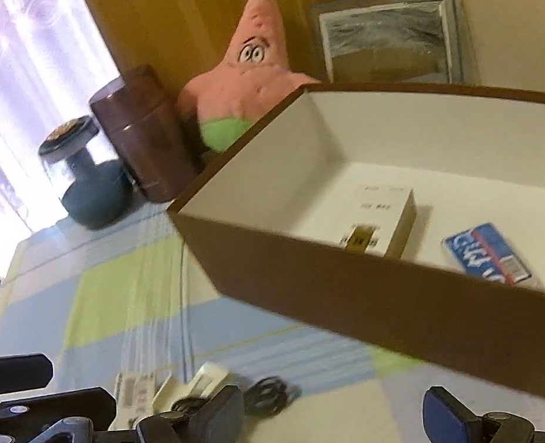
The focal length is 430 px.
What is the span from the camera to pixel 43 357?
209 mm

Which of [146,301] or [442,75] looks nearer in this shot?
[146,301]

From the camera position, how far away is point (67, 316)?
0.537 m

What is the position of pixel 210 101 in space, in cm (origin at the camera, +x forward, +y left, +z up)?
(60.3, 8.8, 16.9)

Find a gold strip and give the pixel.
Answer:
(360, 238)

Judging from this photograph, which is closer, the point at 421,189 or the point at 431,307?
the point at 431,307

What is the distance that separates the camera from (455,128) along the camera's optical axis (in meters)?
0.429

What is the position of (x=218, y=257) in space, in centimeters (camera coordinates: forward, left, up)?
(39.2, 4.8, -3.1)

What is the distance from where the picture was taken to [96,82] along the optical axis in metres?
1.447

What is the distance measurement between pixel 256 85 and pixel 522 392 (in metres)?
0.479

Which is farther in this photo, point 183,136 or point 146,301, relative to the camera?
point 183,136

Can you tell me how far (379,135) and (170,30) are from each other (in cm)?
36.2

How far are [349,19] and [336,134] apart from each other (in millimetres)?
202

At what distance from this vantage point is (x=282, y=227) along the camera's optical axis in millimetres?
503

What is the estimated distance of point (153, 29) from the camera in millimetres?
616

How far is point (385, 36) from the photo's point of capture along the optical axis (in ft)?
1.918

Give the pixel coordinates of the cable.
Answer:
(269, 392)

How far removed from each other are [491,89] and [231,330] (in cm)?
34.5

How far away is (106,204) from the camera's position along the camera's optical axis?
2.154 ft
